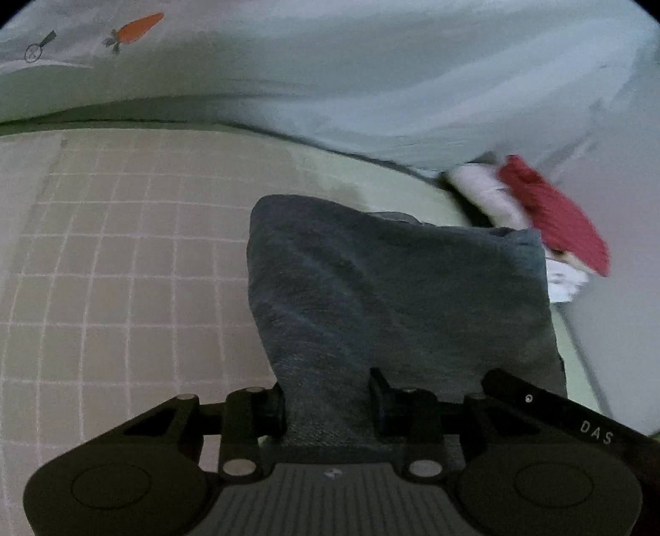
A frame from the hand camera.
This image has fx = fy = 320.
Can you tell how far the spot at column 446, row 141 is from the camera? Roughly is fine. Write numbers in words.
fifty centimetres
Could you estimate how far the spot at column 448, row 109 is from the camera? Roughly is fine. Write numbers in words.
forty-four centimetres
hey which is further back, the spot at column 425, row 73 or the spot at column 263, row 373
the spot at column 425, row 73
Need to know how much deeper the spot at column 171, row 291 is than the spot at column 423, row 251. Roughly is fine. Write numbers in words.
six centimetres
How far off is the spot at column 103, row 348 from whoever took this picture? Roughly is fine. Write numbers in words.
eighteen centimetres
